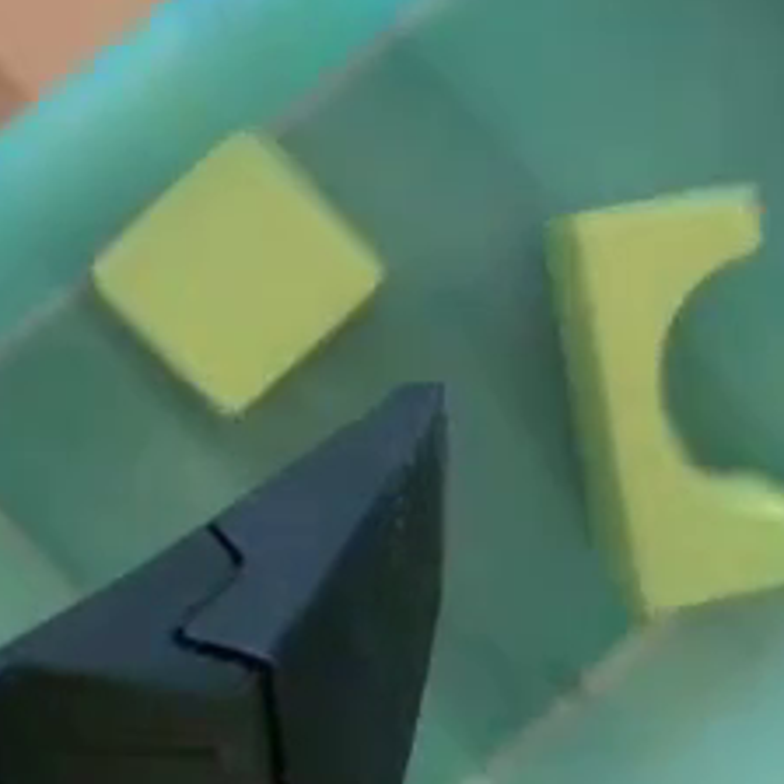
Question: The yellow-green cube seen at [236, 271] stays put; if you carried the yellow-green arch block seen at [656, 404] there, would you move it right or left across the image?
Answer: Left

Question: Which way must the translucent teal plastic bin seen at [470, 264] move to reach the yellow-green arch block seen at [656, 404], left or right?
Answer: Right

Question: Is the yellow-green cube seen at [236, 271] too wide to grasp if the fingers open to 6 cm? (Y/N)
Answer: N

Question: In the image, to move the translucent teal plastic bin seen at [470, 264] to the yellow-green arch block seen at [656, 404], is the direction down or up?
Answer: Down

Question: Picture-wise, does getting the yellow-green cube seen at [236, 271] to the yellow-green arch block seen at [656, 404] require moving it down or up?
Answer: Down

